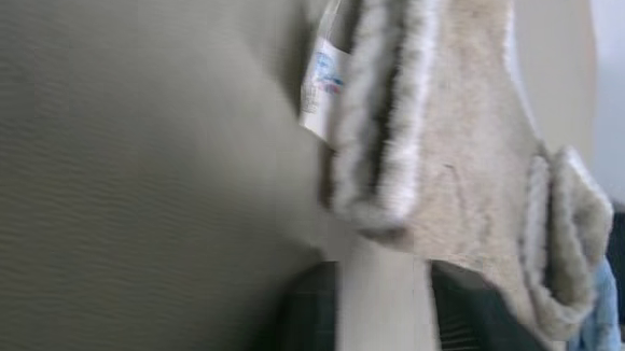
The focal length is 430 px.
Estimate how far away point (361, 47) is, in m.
0.090
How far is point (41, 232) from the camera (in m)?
0.053
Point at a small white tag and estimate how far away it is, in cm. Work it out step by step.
Pixel: (321, 87)
Endpoints: (314, 134), (330, 44)
Size in the image = √((330 - 314)² + (134 - 44)²) = 91 px
Actual size ≈ 2.0 cm
Distance from the camera = focal length · actual size / size in the image = 430 · 2.0 / 91 = 9.5 cm
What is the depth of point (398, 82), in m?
0.092
